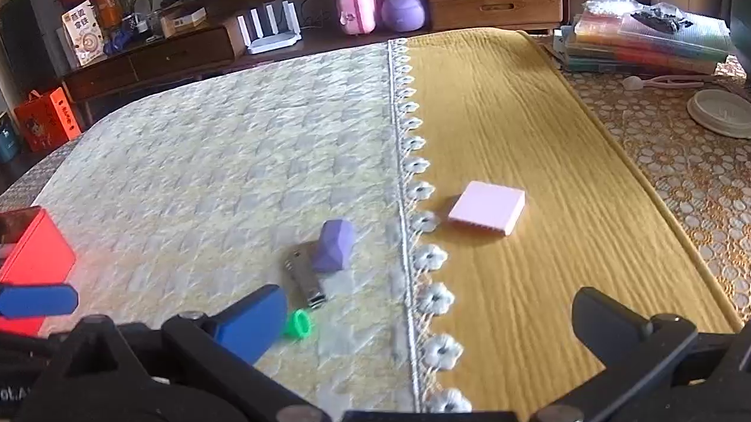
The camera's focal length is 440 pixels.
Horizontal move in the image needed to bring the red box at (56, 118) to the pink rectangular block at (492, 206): right.
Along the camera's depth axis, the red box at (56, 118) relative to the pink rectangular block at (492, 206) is farther.
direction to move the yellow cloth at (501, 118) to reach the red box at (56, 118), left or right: left
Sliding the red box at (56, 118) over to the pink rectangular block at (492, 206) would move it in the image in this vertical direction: down.
